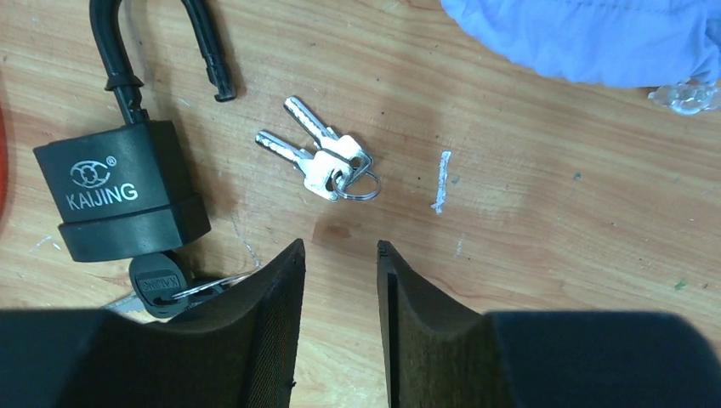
Operator: hand lined up w/ the small key at (324, 167) to within 50 millimeters? Write 1 for yes and 0 for no.
Robot: 1
Operator: How far are the pincers' tips from the black KAIJING padlock at (128, 201) in mm?
Robot: Close to 82 millimeters.
Operator: How far is the small key at (324, 167) beyond where the jaws currently end, along the gripper axis in mm?
Robot: 22 millimeters along the approach axis.
